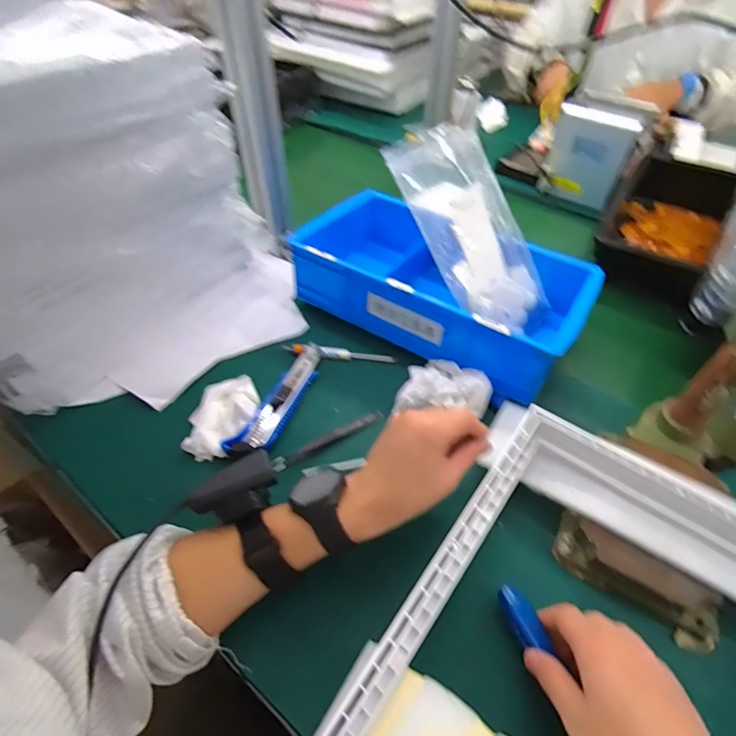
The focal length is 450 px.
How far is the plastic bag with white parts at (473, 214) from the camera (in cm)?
52.5
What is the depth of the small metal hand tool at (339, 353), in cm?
56.0
